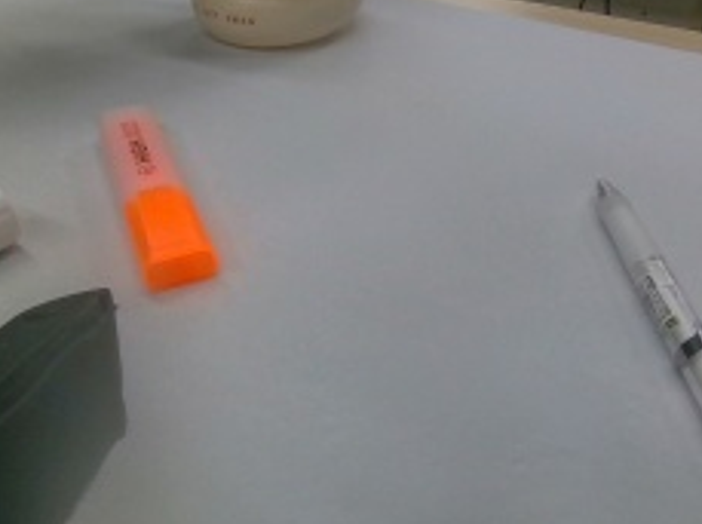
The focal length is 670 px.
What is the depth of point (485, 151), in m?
0.287
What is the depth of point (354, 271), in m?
0.222
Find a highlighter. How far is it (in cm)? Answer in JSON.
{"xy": [170, 237], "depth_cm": 21.6}
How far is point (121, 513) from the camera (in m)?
0.153
